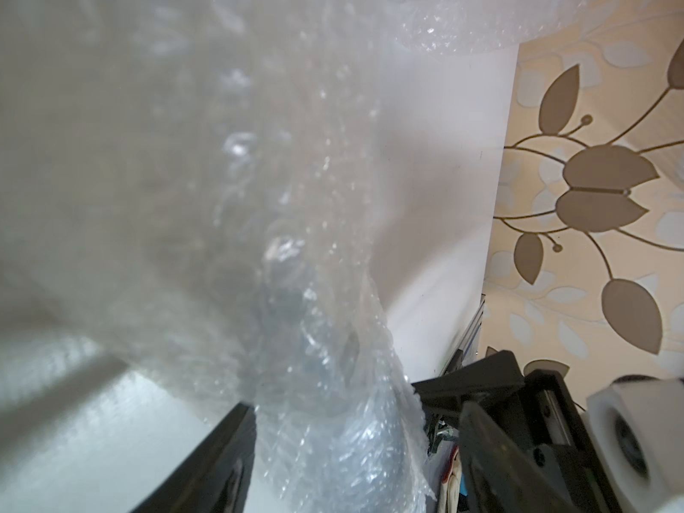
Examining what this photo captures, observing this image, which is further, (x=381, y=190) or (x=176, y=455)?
(x=381, y=190)

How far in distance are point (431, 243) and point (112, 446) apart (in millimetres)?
280

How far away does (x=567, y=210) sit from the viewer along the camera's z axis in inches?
21.38

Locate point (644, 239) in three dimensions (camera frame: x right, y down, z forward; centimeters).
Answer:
(54.6, -2.9, 48.2)

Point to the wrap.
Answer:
(331, 445)

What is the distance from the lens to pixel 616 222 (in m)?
0.50

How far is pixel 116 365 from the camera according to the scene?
9.7 centimetres

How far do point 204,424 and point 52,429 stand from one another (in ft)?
0.16

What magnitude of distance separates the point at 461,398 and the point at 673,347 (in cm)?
60.2

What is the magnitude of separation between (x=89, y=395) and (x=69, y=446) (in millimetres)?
14

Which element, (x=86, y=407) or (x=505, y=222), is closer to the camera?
(x=86, y=407)

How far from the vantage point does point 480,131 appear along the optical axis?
0.38m

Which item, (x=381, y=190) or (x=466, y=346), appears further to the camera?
(x=466, y=346)

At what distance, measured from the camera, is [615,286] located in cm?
52.5

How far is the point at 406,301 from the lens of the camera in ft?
0.92

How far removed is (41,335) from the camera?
0.08 metres

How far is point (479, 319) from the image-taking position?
669 millimetres

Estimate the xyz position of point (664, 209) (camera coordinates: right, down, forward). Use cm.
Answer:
(55.6, -7.6, 45.8)
